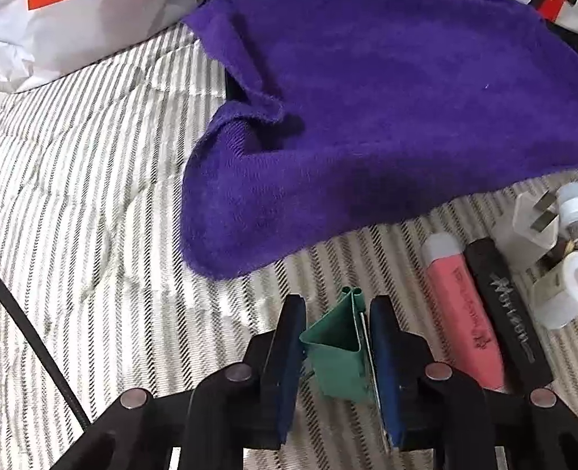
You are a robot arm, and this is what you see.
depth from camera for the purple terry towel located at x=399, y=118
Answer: The camera is 7.9 in from the purple terry towel located at x=399, y=118.
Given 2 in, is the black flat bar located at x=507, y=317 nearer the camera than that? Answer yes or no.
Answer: no
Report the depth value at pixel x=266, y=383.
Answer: It's 3.0 in away.
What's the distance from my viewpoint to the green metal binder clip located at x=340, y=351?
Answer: Roughly 4.0 in from the viewpoint.
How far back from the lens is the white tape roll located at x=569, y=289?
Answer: It's roughly 4.5 in from the lens.
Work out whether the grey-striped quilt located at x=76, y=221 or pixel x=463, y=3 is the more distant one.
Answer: Pixel x=463, y=3, by depth.
